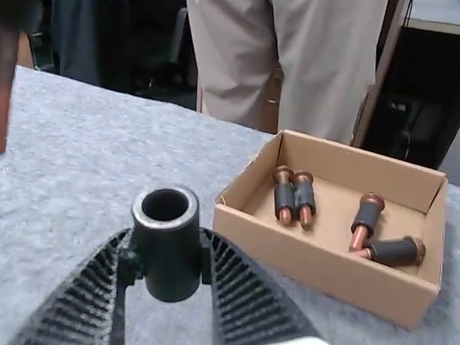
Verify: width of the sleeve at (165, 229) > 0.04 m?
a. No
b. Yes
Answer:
a. No
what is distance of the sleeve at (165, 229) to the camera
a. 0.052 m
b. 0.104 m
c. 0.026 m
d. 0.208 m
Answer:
b. 0.104 m
